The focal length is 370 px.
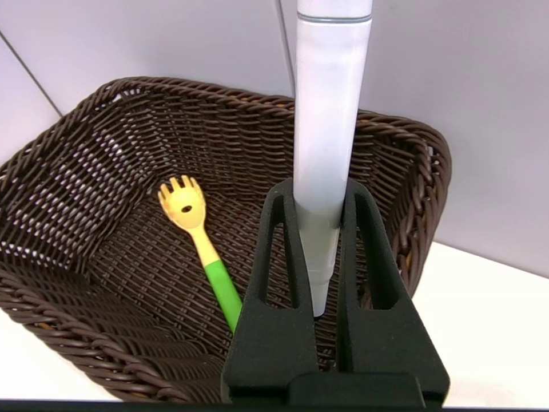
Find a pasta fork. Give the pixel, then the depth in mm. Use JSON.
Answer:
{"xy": [201, 243], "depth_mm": 295}

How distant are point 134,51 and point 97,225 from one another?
0.152 meters

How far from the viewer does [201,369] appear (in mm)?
203

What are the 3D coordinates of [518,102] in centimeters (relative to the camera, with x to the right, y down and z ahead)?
(12.3, -5.2, 18.5)

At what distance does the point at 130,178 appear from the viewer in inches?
13.66

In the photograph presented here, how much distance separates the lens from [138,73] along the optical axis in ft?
1.103

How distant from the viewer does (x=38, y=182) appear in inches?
11.30

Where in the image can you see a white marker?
(327, 131)

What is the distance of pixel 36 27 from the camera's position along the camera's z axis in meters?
0.370

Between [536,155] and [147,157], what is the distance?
0.998 ft

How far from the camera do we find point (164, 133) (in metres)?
0.334

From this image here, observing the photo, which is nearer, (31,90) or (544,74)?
(544,74)

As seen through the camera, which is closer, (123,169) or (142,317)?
(142,317)

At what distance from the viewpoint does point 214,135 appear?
0.984ft

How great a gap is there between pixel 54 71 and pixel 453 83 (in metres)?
0.414

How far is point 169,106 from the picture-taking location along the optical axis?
0.309m

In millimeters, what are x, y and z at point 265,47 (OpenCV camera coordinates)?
(-6, -104, 246)

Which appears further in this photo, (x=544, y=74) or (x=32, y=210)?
(x=32, y=210)

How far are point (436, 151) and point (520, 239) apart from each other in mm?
94
